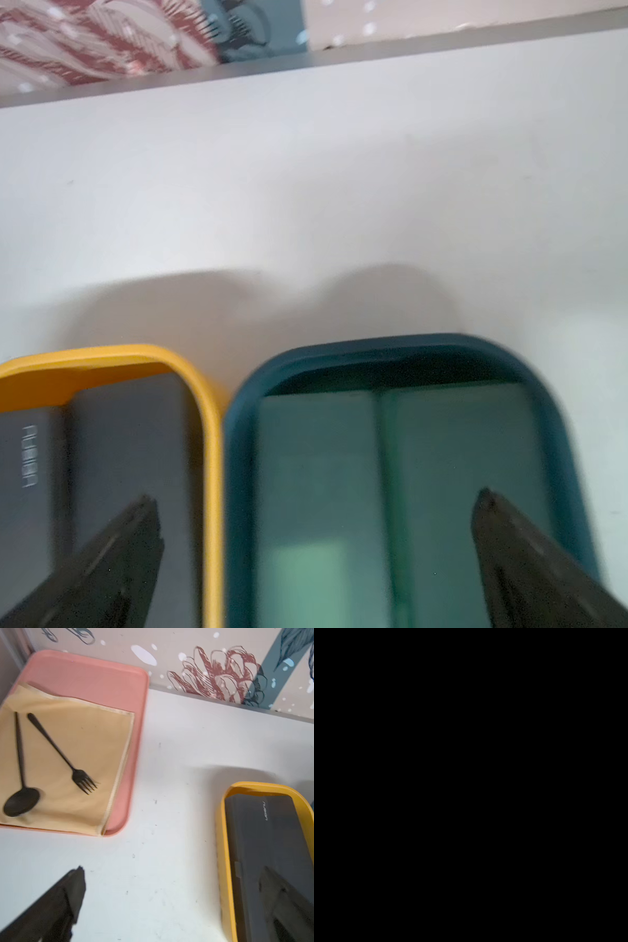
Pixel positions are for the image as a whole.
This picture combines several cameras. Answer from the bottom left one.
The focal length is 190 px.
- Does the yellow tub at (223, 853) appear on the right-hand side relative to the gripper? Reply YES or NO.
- YES
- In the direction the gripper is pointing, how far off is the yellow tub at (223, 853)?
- 13.7 centimeters
